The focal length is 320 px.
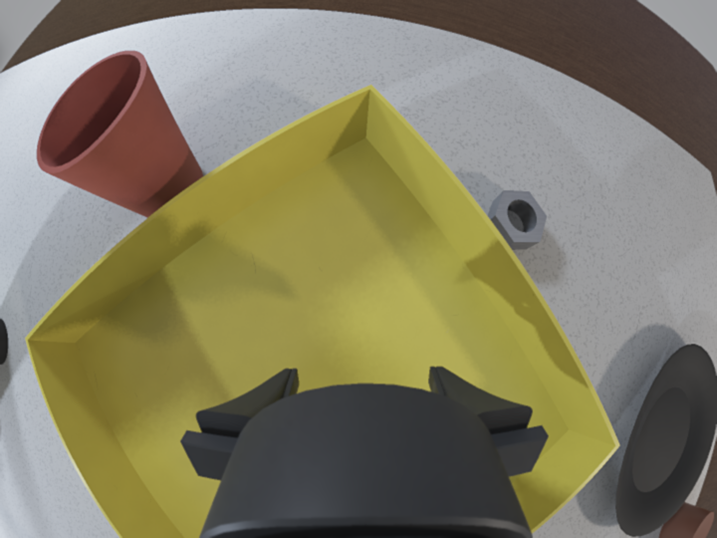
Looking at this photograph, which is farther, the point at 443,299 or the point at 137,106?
the point at 443,299

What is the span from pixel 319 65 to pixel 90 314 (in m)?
0.24

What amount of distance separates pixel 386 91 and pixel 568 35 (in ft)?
7.31

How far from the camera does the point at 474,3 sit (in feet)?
4.34

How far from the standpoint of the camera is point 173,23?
0.23 meters

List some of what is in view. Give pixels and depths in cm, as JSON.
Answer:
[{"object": "nut", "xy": [525, 213], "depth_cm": 17.6}, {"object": "cup", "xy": [130, 146], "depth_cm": 10.2}, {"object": "tray", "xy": [310, 291], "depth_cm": 16.7}, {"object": "plate", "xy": [660, 437], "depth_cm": 14.6}]

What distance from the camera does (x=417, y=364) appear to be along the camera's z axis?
16.0cm

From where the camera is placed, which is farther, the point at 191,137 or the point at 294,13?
the point at 294,13

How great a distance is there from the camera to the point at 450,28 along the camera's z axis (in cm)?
124.3

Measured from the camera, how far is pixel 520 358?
161 mm

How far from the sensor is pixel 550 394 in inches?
6.11

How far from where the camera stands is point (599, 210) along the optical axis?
18.7 cm

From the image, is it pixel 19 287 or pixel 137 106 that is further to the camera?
pixel 19 287

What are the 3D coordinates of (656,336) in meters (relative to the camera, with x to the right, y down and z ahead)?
(0.237, 0.053, 0.168)

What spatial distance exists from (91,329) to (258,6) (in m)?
1.90

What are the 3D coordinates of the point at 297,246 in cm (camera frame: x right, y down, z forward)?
(-3.4, -1.2, 17.2)

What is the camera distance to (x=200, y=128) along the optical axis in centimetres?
19.2

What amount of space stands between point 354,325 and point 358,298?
1.4cm
